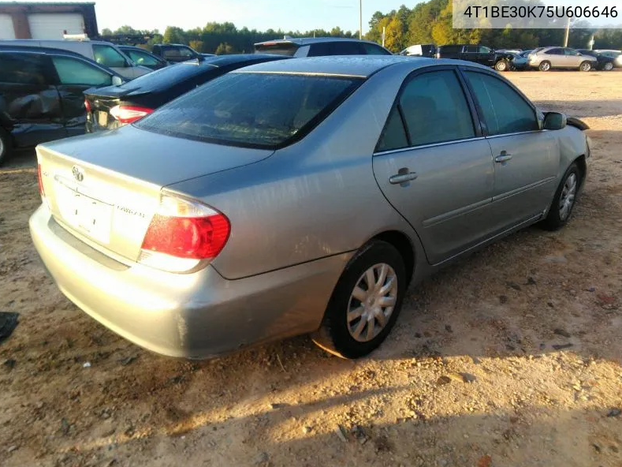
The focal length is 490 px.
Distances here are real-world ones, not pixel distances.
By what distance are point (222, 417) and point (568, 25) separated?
57.8 metres

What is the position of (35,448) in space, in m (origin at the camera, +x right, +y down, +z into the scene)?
(-1.17, 0.91, 2.04)

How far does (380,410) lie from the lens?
7.58 feet

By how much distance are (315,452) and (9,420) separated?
4.58 ft

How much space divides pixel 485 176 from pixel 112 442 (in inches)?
103

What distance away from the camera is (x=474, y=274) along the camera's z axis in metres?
3.74

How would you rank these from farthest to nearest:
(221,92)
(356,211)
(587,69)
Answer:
(587,69) → (221,92) → (356,211)

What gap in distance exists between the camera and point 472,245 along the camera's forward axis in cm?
333

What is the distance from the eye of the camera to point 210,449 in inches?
81.3

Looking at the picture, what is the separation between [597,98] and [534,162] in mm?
13727

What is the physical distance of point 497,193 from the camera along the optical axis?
3370mm

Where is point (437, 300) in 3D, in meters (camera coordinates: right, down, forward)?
(0.87, 0.46, 3.35)

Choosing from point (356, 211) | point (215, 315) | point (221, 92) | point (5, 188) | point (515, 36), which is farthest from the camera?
point (515, 36)

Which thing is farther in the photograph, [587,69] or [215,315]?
[587,69]

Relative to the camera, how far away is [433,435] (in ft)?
7.11

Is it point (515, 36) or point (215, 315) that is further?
point (515, 36)

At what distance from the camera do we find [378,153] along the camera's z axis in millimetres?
2499

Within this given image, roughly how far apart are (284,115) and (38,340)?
74.5 inches

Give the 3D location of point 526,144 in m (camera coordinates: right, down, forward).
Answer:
(1.61, -0.67, 3.68)

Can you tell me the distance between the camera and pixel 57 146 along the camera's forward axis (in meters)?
2.51

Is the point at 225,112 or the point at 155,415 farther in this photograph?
the point at 225,112

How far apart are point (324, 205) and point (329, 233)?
0.13 meters

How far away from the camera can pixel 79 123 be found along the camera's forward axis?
7.12 meters
